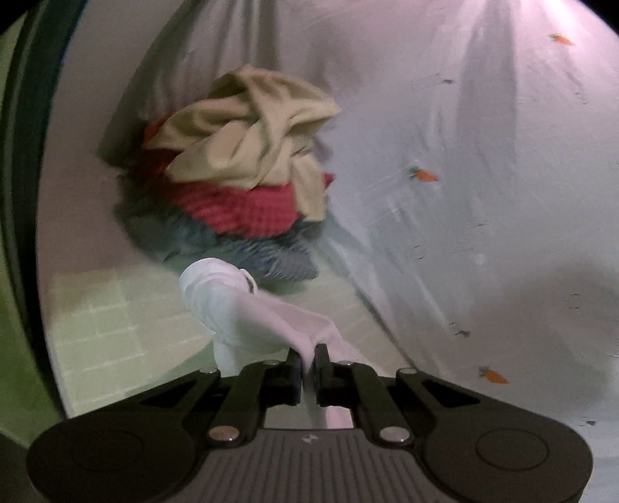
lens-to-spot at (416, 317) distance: 63.2 cm.
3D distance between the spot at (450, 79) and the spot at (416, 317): 58.0 cm.
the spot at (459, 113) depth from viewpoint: 51.3 cm.
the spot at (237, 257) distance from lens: 50.0 cm.
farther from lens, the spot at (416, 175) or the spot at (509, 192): The spot at (416, 175).
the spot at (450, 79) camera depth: 50.5 cm.
